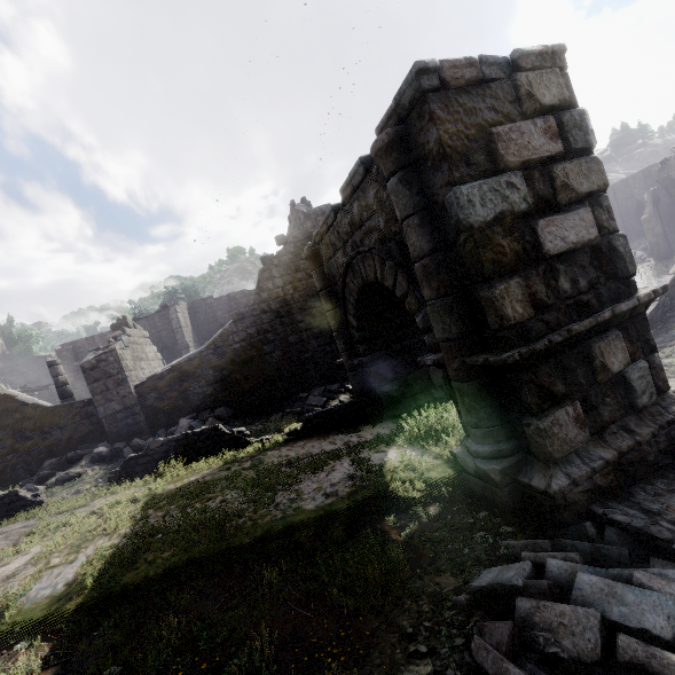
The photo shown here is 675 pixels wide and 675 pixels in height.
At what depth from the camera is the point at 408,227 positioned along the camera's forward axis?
17.6 ft

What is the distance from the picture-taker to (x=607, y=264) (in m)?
5.21

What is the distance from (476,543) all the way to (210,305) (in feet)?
107

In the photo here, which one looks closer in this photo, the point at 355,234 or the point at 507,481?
the point at 507,481

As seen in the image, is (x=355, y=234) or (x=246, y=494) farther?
(x=355, y=234)

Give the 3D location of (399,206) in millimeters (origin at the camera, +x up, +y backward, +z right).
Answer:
(1922, -5382, 915)

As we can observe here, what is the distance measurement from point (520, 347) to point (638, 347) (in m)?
2.24

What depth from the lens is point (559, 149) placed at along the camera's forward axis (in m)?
5.02

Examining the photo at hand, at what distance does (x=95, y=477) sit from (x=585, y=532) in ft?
42.2

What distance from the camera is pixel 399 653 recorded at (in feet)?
11.1

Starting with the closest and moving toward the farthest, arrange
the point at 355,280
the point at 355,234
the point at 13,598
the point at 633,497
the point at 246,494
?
the point at 633,497
the point at 13,598
the point at 246,494
the point at 355,234
the point at 355,280

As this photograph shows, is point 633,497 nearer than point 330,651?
No

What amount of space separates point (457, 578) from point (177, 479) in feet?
21.4

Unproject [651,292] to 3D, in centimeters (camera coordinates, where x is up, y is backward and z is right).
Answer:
(64, -510, 447)

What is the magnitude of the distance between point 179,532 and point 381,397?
235 inches

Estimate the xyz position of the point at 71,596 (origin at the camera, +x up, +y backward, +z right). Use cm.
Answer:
(-334, -480, -342)

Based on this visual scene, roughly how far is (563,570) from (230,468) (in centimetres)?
665

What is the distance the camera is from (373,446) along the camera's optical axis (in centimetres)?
799

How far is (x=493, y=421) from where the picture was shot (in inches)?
207

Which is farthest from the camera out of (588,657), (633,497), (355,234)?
(355,234)

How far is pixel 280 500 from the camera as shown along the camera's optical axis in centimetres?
616

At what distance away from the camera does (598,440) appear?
4.90 meters

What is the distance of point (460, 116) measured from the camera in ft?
15.3
